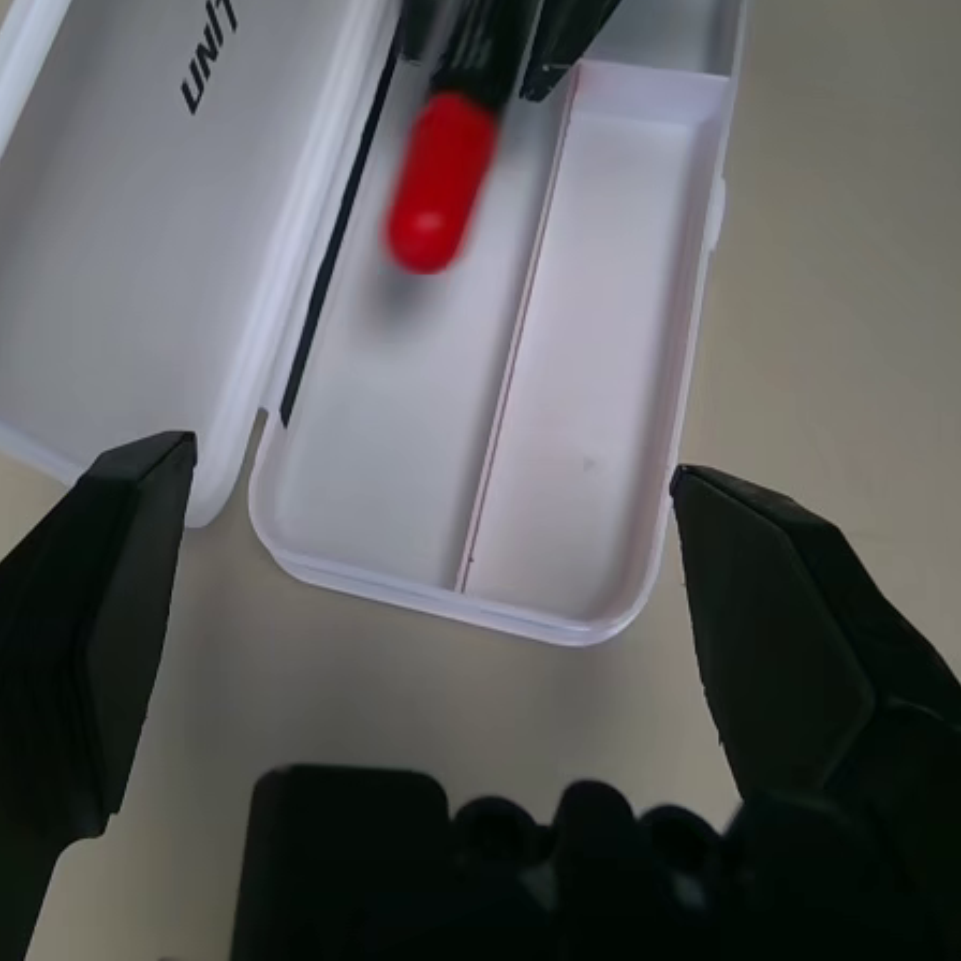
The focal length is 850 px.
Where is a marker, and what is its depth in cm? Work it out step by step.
Position in the image: (451, 146)
Endpoints: (430, 84), (503, 109)
Size in the image = √((503 − 430)² + (109 − 84)²) = 77 px
Actual size ≈ 1.6 cm
Depth = focal length × actual size ÷ size in the image = 850 × 1.6 ÷ 77 = 17.7 cm
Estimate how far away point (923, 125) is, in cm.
20.1
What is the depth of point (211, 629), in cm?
18.3
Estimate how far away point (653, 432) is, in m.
0.185
